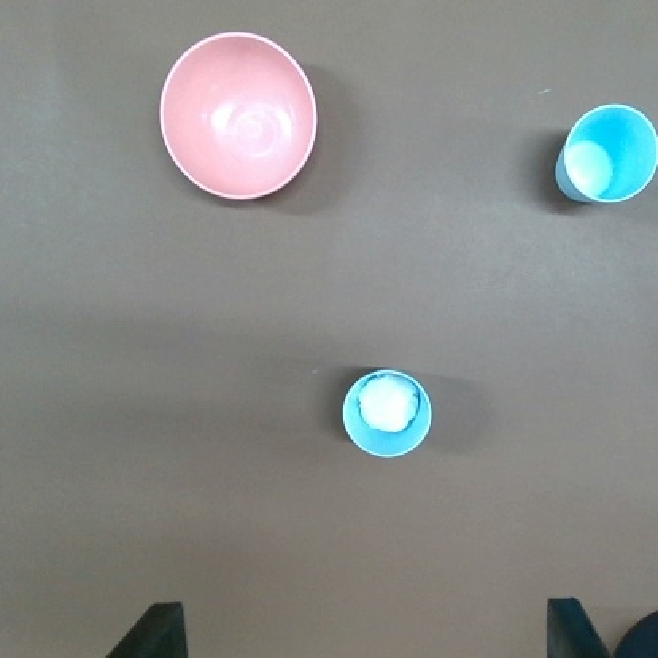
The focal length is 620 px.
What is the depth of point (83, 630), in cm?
66.0
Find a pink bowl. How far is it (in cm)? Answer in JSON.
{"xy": [237, 115], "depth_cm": 55.3}
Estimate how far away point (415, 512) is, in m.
0.629
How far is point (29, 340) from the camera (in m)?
0.602
